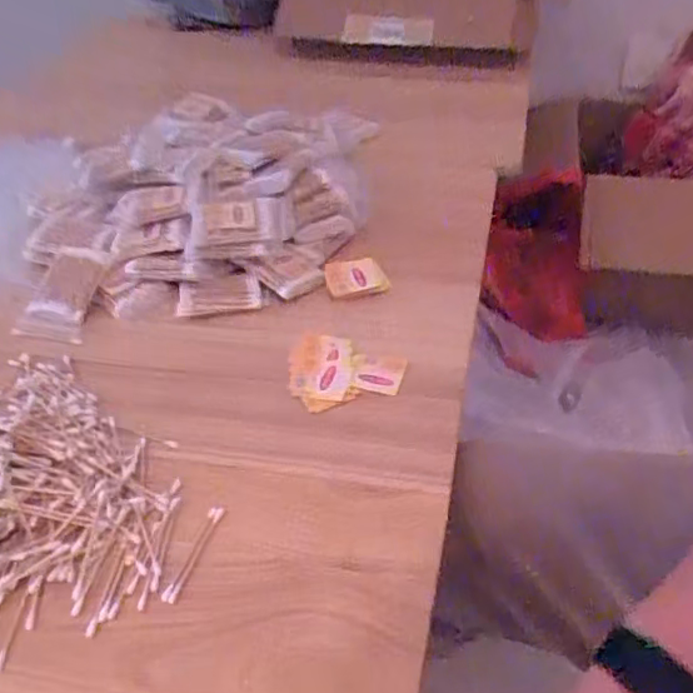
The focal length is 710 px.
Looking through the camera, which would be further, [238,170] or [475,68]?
[475,68]

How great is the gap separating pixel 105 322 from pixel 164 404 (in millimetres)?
126

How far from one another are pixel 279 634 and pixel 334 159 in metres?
0.516

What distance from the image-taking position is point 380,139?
2.925 feet

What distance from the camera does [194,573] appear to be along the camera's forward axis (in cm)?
44.7

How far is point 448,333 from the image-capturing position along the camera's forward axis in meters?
0.614

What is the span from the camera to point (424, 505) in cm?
47.1

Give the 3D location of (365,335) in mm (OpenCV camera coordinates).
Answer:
(17, -9, 608)

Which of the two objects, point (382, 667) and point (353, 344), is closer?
point (382, 667)

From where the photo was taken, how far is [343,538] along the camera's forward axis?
457 millimetres

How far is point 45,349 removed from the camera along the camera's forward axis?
624 millimetres

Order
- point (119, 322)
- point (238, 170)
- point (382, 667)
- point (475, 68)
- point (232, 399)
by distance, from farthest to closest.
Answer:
point (475, 68) → point (238, 170) → point (119, 322) → point (232, 399) → point (382, 667)

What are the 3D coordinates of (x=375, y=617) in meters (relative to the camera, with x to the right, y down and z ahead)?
(0.017, 0.160, 0.413)

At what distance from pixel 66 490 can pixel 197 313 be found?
21.4 centimetres

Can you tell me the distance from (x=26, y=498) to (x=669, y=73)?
1347 mm

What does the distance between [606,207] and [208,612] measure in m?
1.005

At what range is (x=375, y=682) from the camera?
380 mm

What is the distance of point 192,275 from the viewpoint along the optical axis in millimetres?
651

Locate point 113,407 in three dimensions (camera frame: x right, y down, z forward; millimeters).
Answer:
(-182, 48, 562)

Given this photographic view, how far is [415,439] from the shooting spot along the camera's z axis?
20.49 inches

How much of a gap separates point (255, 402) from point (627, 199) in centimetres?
88.6

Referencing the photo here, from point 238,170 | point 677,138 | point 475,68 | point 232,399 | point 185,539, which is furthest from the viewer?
point 677,138
